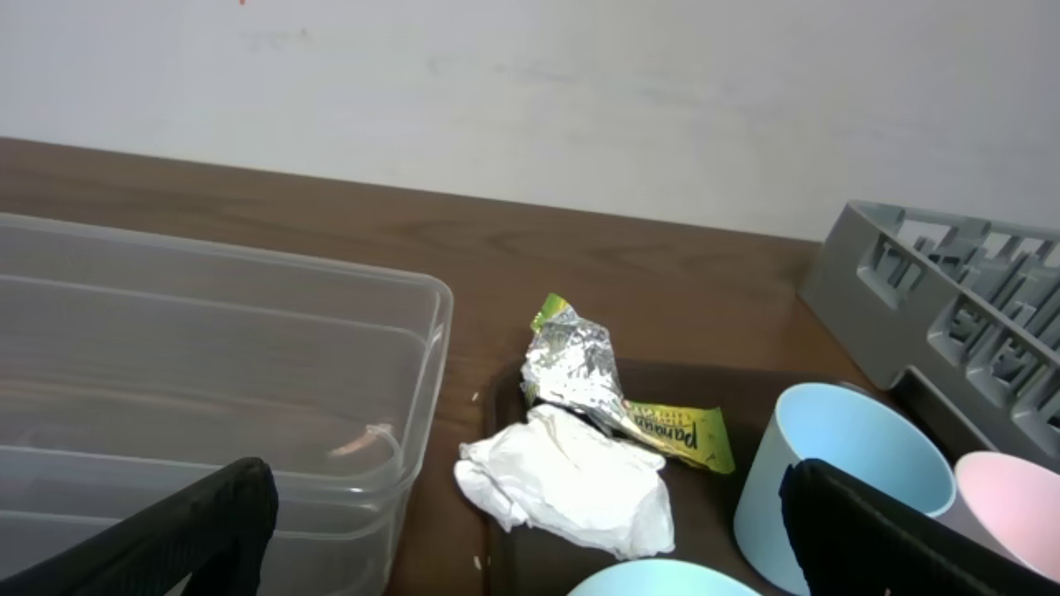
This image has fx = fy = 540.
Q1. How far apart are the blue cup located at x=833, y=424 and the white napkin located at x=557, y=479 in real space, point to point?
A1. 14.4cm

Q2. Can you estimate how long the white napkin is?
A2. 11.4cm

